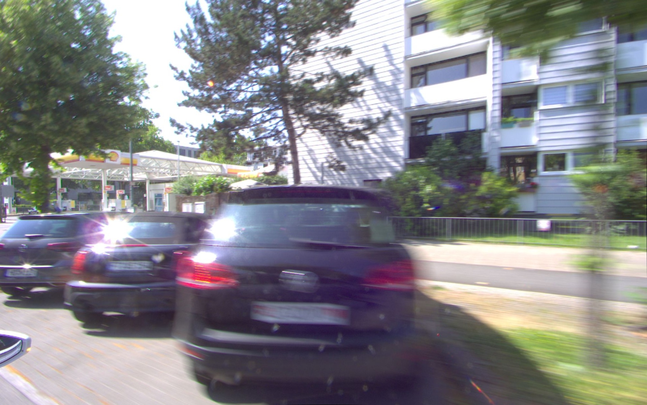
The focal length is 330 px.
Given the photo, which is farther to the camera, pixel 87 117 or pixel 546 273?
pixel 87 117

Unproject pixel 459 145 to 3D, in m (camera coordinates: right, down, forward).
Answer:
(6.17, -2.75, 15.09)

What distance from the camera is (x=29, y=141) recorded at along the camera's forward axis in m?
7.21

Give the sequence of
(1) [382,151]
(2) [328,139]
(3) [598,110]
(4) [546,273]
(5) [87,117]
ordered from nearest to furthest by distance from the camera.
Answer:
(3) [598,110], (4) [546,273], (5) [87,117], (1) [382,151], (2) [328,139]

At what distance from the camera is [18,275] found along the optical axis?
5.18m

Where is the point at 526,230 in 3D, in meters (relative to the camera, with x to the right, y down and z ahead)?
(8.46, 0.86, 13.85)

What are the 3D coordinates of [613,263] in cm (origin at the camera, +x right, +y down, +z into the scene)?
(223, 41, 255)

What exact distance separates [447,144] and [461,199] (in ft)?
7.47

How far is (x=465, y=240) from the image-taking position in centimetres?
1116

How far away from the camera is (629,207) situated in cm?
1151

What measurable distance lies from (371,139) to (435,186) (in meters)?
7.29

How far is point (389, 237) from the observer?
7.55ft

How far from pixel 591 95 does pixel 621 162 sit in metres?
0.57

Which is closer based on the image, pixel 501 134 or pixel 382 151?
pixel 501 134

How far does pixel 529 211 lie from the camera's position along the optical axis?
14.0 metres

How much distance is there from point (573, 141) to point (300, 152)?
14.3m

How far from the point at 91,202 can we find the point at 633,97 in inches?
3210

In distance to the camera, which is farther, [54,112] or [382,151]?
[382,151]

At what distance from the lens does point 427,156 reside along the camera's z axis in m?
17.3

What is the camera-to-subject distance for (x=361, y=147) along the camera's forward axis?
19.2 meters

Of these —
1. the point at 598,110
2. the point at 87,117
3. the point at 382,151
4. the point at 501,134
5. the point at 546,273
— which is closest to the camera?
the point at 598,110

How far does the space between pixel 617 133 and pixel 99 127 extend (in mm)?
10264

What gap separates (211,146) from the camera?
536 inches
